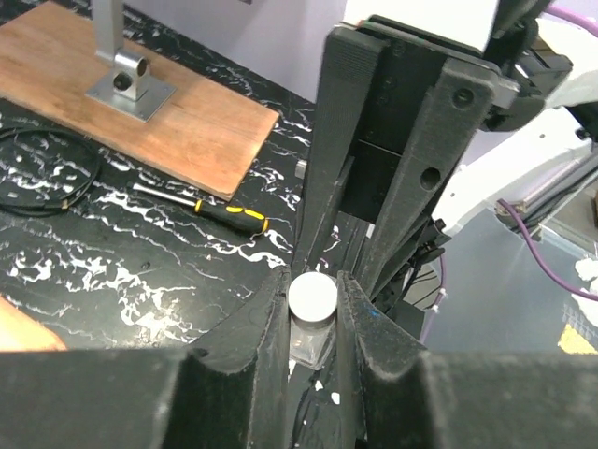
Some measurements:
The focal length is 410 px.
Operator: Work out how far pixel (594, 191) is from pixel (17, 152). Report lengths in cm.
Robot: 307.0 centimeters.
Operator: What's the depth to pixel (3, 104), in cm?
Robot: 59.1 centimeters.
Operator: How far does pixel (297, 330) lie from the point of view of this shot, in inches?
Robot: 5.0 inches.
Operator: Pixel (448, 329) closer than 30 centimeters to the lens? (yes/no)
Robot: No.
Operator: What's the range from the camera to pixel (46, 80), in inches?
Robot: 24.5 inches.
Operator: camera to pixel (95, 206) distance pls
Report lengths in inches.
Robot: 21.6 inches.
